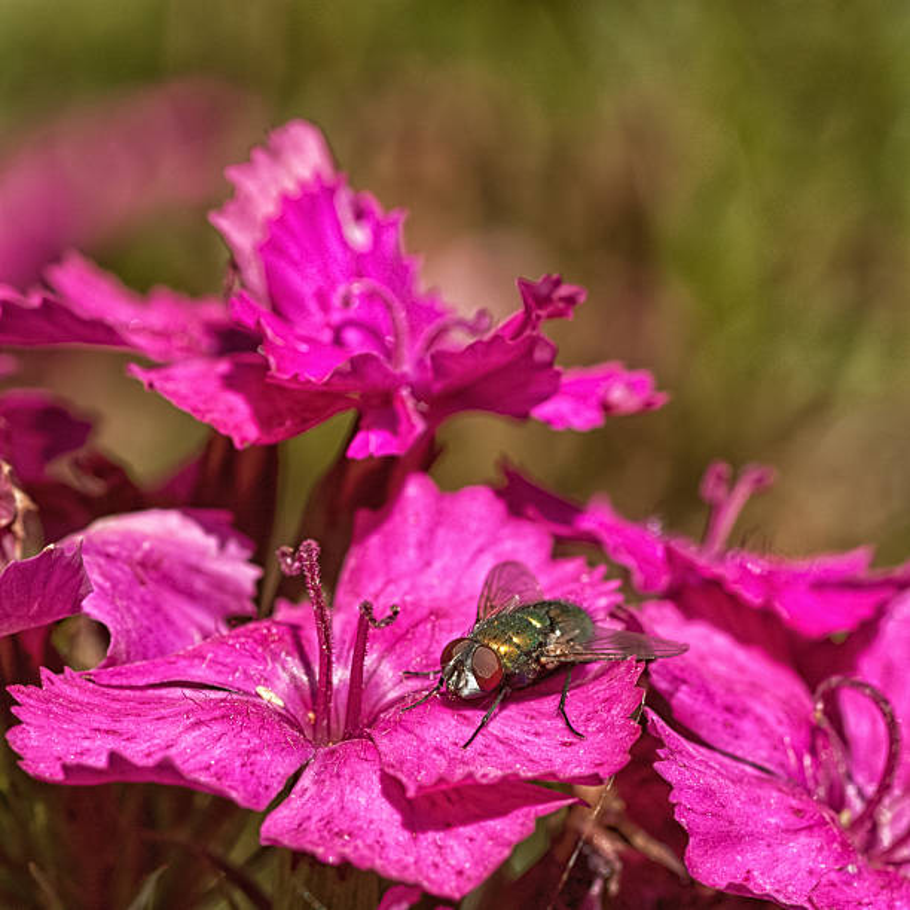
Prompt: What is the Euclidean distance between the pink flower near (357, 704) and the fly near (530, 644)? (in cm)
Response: roughly 0.8 cm

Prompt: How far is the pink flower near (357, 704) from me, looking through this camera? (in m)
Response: The pink flower near (357, 704) sits about 0.086 m away.

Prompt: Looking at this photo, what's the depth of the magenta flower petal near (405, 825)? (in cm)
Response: Its depth is about 7.8 cm.

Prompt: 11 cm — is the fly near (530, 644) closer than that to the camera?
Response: yes

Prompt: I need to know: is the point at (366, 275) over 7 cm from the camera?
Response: yes

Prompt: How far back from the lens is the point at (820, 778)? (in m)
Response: Approximately 0.092 m.

